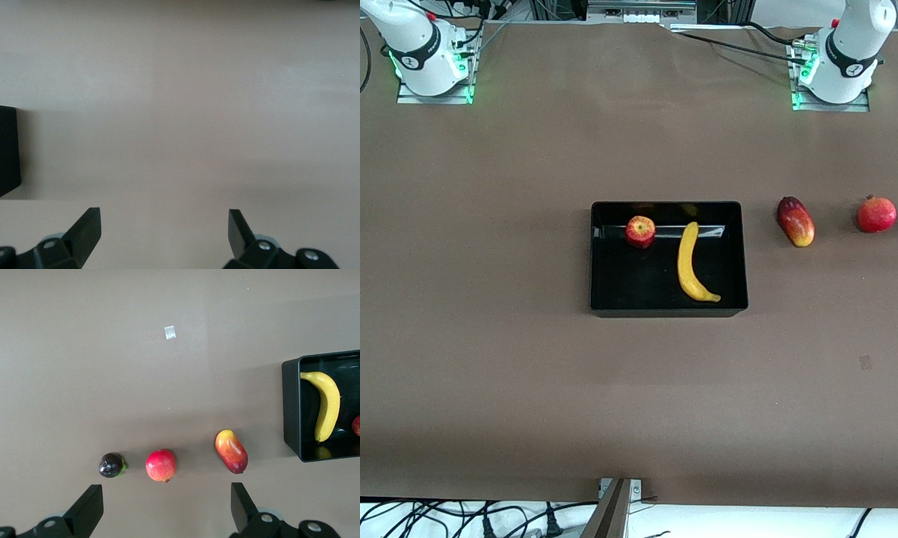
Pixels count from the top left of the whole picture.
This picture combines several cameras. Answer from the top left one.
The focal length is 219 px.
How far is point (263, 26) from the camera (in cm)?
56.5
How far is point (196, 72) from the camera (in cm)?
57.7
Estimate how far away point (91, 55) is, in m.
0.571
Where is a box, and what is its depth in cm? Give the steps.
Pixel: (8, 152)
Opposite edges: (10, 107), (10, 191)
Span in the image = 191 - 107 = 84 px
Real span ≈ 21.8 cm
Depth = focal length * real span / span in the image = 219 * 21.8 / 84 = 56.8 cm
